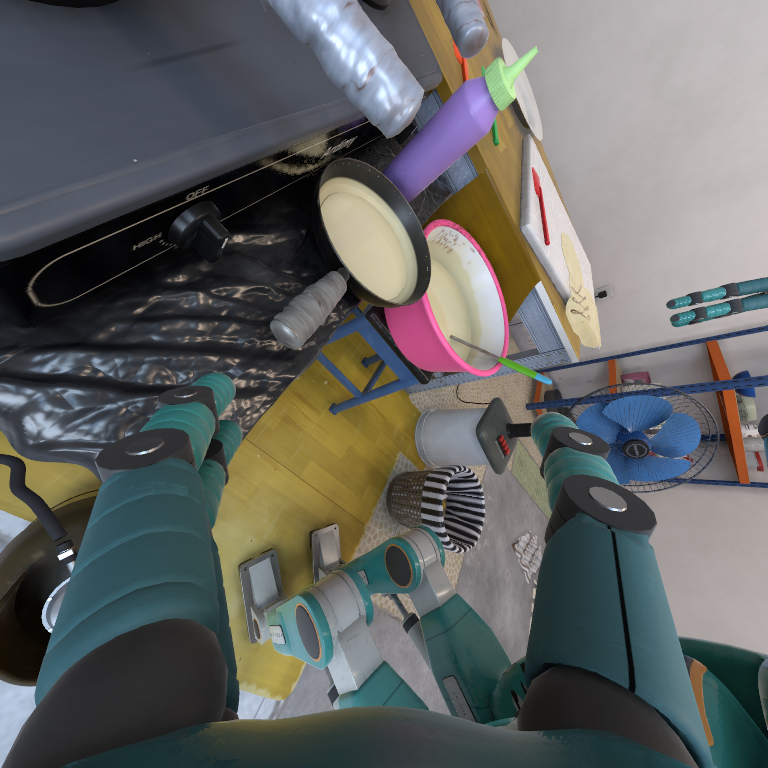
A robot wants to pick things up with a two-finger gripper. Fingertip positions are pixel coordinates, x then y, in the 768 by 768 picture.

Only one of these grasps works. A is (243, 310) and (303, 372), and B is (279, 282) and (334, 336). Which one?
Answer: B

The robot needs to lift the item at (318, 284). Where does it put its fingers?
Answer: [[284, 291], [325, 332]]

